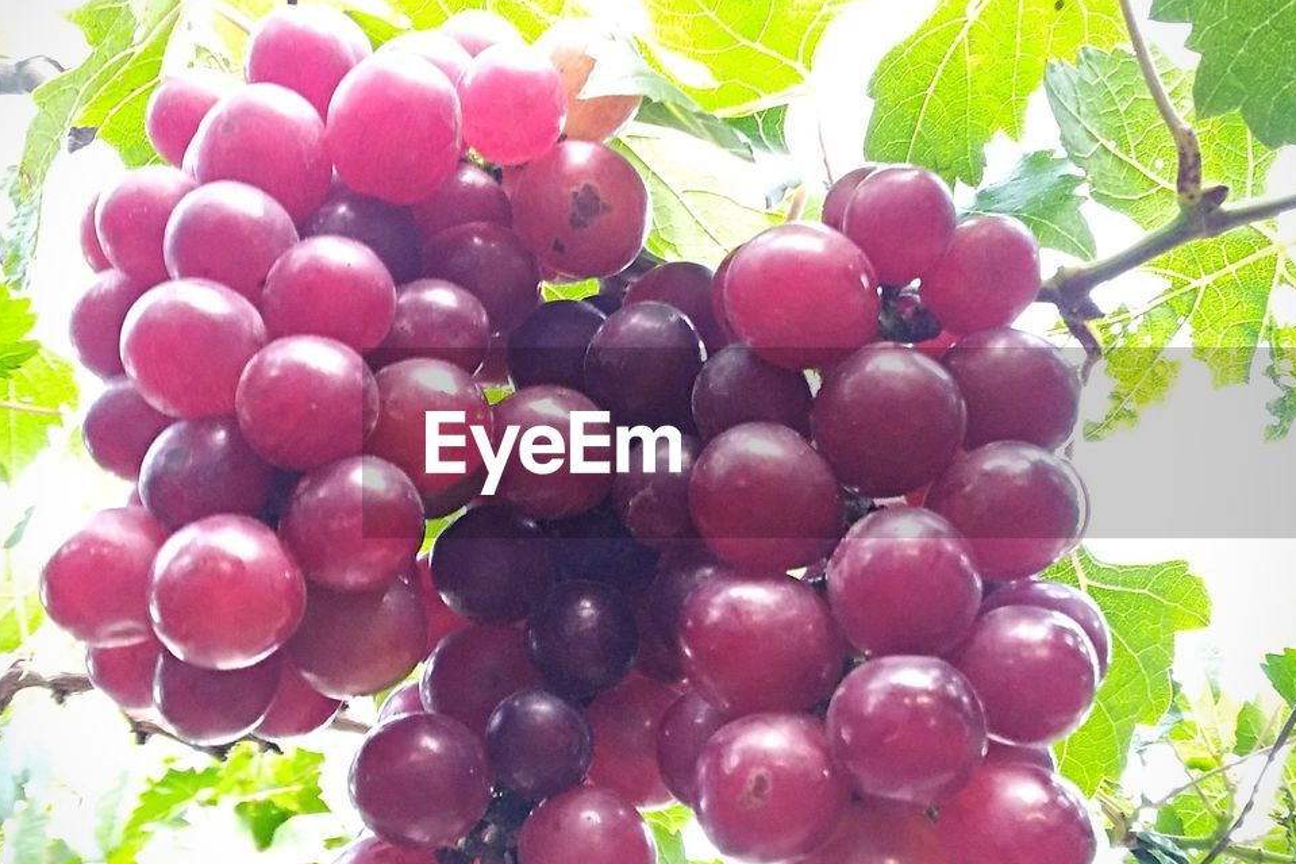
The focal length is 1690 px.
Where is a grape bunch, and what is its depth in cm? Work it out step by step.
Location: (553, 579)
Edge pixels: (85, 225), (1089, 821)
Apparent size = √((1089 − 85)² + (821 − 225)²) = 1168 px
Physical size ≈ 17.4 cm
Distance = focal length × physical size / apparent size = 1690 × 17.4 / 1168 = 25.2 cm
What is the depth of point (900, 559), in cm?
23.2
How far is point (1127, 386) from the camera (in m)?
0.408
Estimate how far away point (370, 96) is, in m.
0.259
